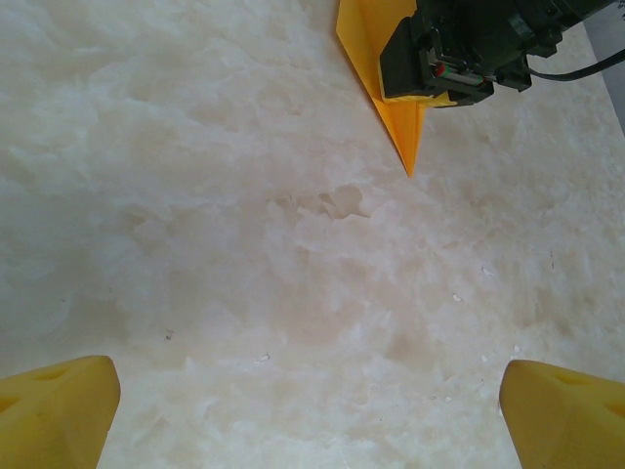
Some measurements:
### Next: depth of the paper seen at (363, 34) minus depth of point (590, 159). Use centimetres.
about -18 cm

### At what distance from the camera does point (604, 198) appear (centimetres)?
about 52 cm

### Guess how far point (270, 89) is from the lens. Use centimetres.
about 29 cm

